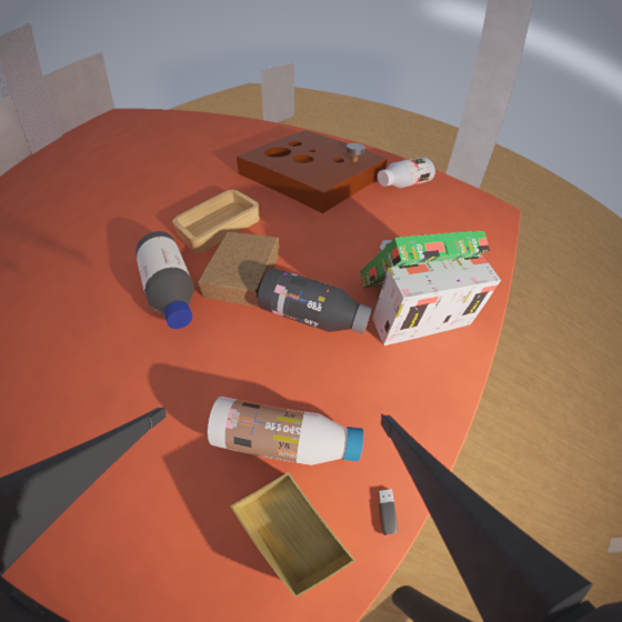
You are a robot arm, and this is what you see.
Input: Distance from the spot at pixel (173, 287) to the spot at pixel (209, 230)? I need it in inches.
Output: Approximately 5 inches
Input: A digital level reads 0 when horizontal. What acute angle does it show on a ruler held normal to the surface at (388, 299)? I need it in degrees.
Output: Approximately 0 deg
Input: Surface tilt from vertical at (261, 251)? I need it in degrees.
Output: Approximately 90 deg
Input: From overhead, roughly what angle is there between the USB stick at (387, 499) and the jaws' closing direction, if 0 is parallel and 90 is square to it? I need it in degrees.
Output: Approximately 86 deg
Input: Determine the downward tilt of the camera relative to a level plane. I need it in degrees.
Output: Approximately 53 deg
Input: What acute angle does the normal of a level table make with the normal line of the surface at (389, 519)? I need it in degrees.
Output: Approximately 1 deg
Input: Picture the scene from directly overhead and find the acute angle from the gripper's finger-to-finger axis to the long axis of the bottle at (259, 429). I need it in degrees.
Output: Approximately 9 deg
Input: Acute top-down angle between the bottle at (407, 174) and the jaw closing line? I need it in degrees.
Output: Approximately 31 deg
